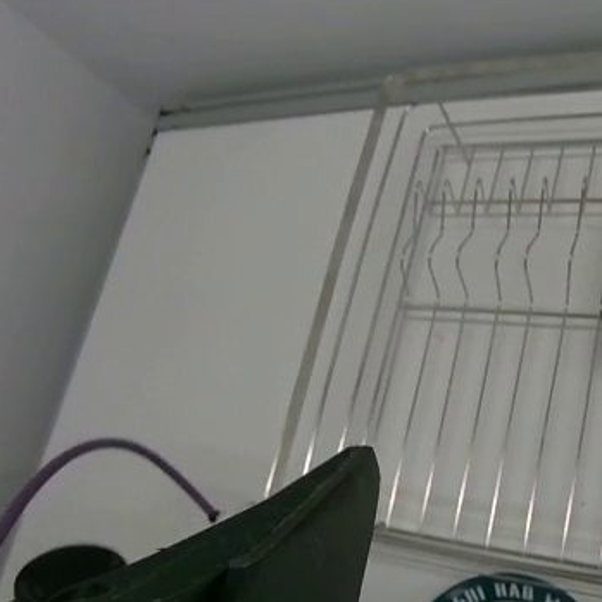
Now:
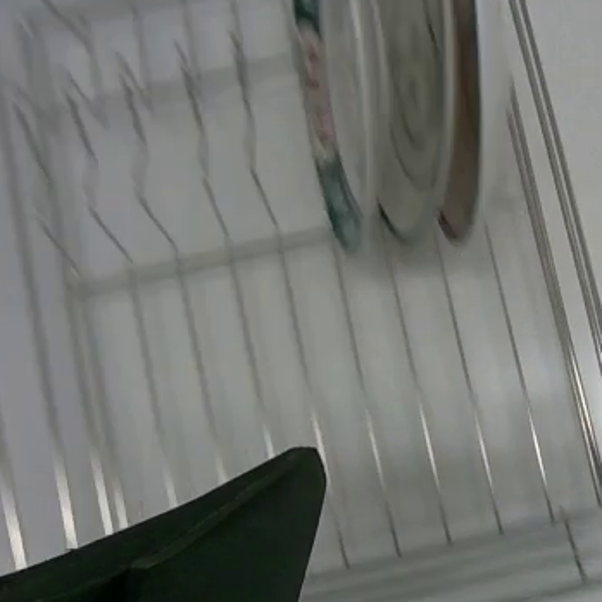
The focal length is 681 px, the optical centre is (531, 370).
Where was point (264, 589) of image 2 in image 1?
on the gripper
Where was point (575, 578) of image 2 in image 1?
out of view
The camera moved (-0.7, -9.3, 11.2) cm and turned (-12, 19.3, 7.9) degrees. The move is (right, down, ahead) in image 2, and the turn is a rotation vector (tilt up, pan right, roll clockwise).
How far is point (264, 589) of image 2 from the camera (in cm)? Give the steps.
Same point in image 1: it moves with the camera, so can't triangulate
Depth ≈ 11.8 cm
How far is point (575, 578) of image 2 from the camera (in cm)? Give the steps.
Same point in image 1: out of view, so can't triangulate
Depth ≈ 40.5 cm
